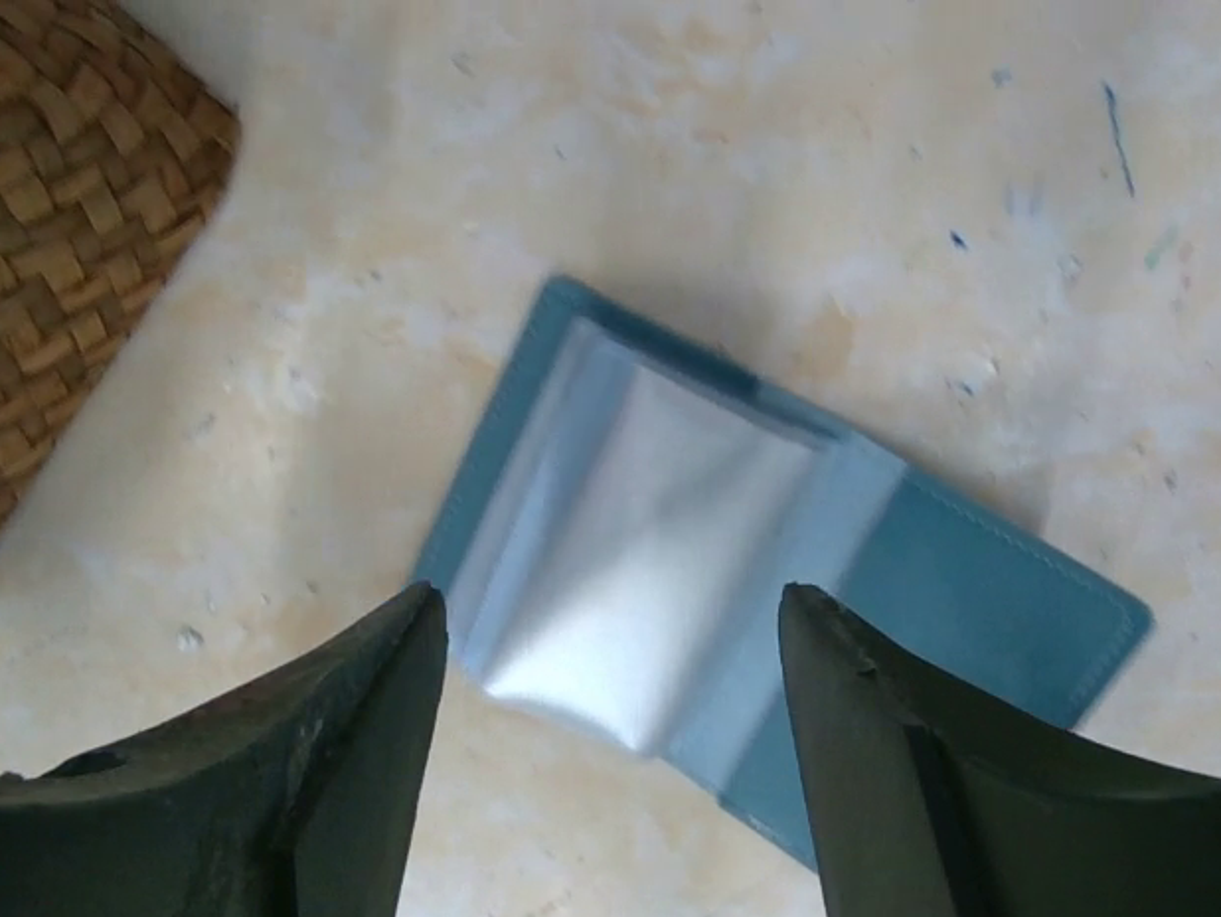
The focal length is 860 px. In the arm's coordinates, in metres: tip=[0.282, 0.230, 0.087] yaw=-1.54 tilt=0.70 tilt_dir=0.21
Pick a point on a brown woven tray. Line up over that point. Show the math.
Brown woven tray: pixel (18, 139)
Going straight down, the gripper lands at: (660, 513)
Offset right in the picture ~ -0.111 m
Offset up in the picture ~ 0.078 m
Picture right, in the arm's axes = (cos(yaw), sin(yaw)) = (cos(-1.54), sin(-1.54)) = (0.031, -1.000)
Picture up, in the arm's axes = (-sin(yaw), cos(yaw)) = (1.000, 0.031)
Move = offset right * picture right + offset up * picture up = -0.111 * (0.031, -1.000) + 0.078 * (1.000, 0.031) = (0.075, 0.113) m
Goal = tip + move = (0.282, 0.230) + (0.075, 0.113) = (0.357, 0.343) m
Length of the move = sqrt(0.075**2 + 0.113**2) = 0.136 m
Lined up already (within 0.02 m)? 0.136 >= 0.02, so no
